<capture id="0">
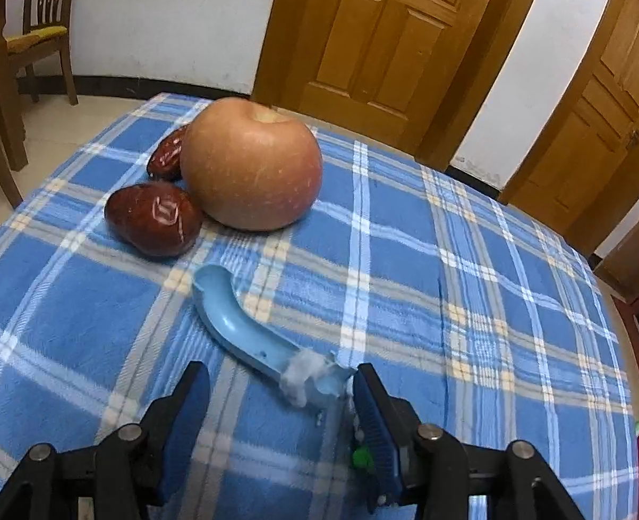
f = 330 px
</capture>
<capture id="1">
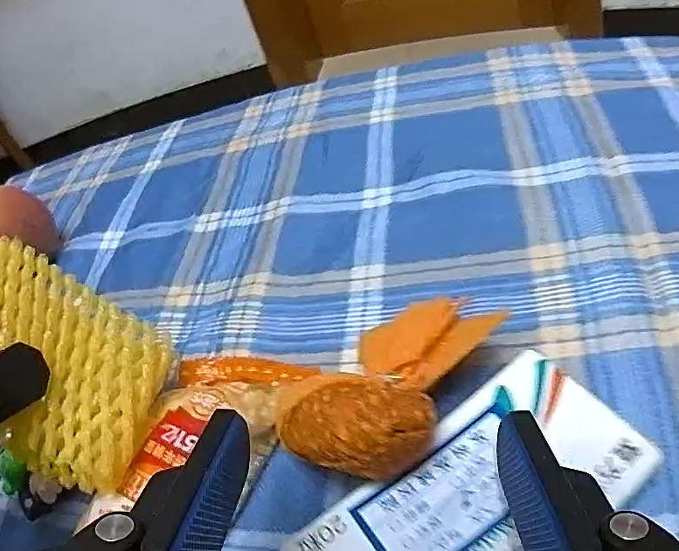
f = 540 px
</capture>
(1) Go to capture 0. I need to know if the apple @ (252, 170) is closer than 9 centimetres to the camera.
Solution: no
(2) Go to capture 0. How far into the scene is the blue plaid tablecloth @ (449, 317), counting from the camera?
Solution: Estimated at 17.8 centimetres.
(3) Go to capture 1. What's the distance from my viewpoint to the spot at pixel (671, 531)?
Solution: Roughly 10.9 centimetres.
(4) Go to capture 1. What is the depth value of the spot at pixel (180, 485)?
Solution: 8.8 centimetres.
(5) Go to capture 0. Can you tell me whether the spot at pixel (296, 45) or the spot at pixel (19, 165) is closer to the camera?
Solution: Going with the spot at pixel (19, 165).
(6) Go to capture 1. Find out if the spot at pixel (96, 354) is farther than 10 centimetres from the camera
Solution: yes
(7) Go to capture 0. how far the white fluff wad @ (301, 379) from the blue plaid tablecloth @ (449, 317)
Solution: I get 10.5 centimetres.
